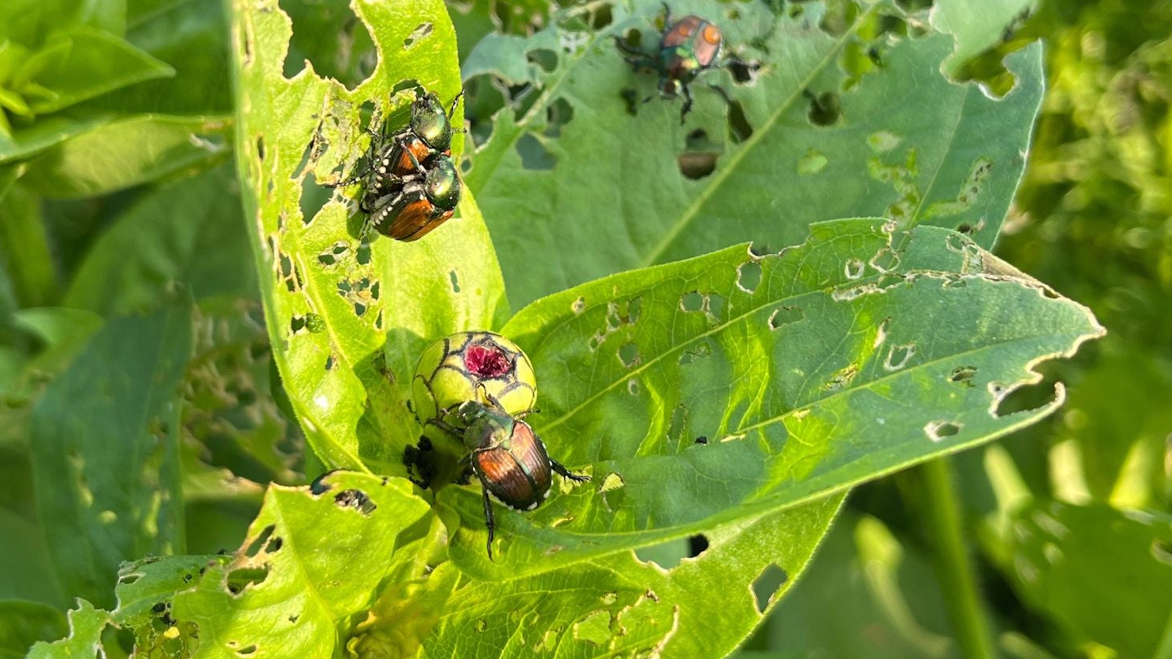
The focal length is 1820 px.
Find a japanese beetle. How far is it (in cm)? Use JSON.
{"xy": [504, 460], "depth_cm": 18.5}
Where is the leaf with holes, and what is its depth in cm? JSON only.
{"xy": [321, 144], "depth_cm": 18.9}
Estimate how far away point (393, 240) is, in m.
0.20
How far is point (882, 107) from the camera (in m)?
0.23
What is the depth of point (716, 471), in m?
0.18
